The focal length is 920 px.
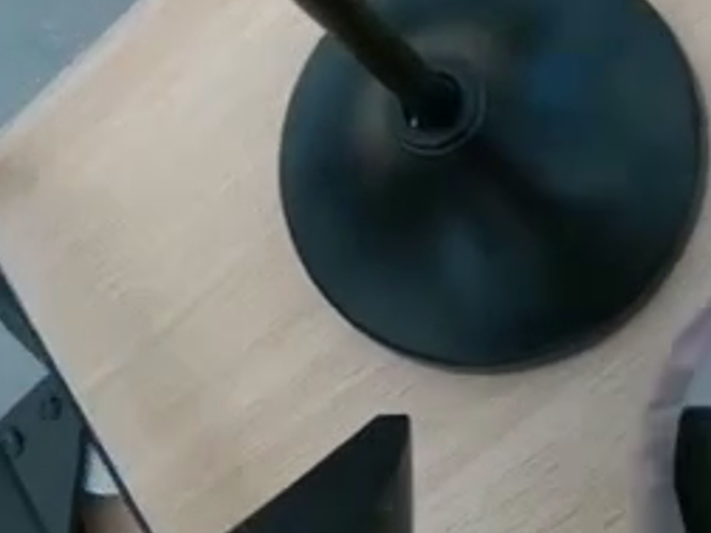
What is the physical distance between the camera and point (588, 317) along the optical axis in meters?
0.122

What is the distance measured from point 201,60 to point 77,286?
1.69 inches

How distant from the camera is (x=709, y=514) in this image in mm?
91

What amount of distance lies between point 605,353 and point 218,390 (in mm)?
60

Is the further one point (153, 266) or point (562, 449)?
point (153, 266)

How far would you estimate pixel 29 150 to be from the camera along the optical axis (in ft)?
0.547

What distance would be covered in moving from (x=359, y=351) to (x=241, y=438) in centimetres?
2.3

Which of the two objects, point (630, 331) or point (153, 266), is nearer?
point (630, 331)

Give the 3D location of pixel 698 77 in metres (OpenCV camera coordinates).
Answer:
(0.048, -0.026, 0.123)

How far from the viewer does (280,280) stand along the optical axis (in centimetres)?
14.3

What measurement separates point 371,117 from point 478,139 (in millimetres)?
18

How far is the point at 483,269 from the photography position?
12.5 centimetres

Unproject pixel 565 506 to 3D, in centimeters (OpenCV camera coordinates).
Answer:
(2.9, 3.3, 12.2)

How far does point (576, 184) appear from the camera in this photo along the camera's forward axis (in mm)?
121

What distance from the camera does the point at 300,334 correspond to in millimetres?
141

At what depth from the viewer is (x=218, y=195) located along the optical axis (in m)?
0.150

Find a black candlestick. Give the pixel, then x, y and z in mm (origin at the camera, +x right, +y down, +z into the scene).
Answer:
(489, 148), at (19, -16, 124)
